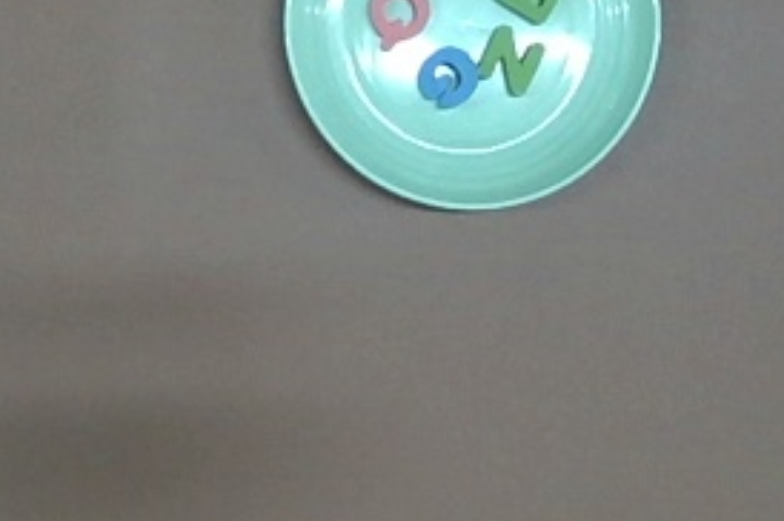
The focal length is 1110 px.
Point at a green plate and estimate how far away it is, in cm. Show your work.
Pixel: (339, 78)
Edges: (284, 22), (662, 22)
Size in pixels = 662 - 284 = 378 px
Actual size ~ 19.9 cm
Distance = focal length * actual size / size in pixels = 1110 * 19.9 / 378 = 58.4 cm
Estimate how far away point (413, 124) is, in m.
0.595
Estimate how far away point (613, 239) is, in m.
0.603
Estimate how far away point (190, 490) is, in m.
0.600
